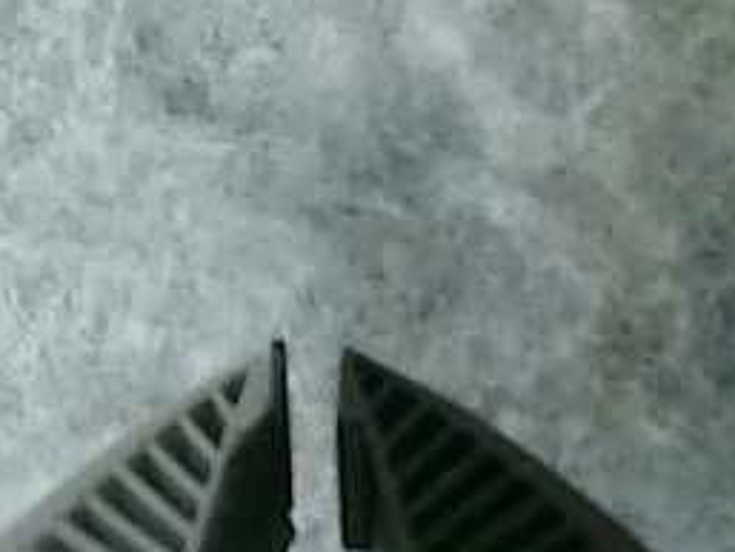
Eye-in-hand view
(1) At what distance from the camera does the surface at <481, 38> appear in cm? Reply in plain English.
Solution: The surface at <481, 38> has a depth from the camera of 14.3 centimeters.
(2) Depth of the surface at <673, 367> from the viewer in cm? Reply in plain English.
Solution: Relative to the camera, the surface at <673, 367> sits at a depth of 13.3 centimeters.
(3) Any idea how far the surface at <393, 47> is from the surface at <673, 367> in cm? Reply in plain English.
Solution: Between the surface at <393, 47> and the surface at <673, 367>, the distance is 4.8 centimeters.
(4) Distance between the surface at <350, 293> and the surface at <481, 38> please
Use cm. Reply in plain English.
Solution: The distance separating the surface at <350, 293> and the surface at <481, 38> is roughly 3.3 centimeters.
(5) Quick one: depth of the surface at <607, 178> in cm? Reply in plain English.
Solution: In camera coordinates, the surface at <607, 178> has a depth of 13.6 centimeters.
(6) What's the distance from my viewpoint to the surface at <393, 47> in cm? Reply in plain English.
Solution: The camera sees the surface at <393, 47> at a depth of 14.7 centimeters.
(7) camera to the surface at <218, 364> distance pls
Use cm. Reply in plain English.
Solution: The camera's distance to the surface at <218, 364> comes out to 15.7 centimeters.
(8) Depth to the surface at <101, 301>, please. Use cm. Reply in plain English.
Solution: The estimated depth of the surface at <101, 301> from the camera is 16.5 centimeters.
